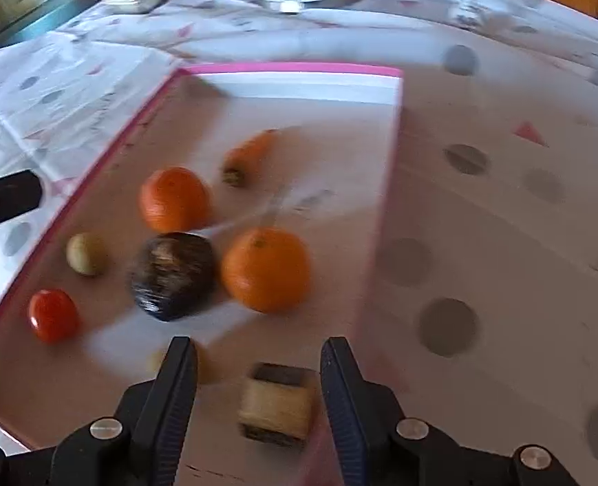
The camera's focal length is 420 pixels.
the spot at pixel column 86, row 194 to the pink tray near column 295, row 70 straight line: 7.0 inches.
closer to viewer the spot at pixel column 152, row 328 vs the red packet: Not in the image.
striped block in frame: Yes.
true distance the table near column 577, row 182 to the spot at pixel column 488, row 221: 3.4 inches.
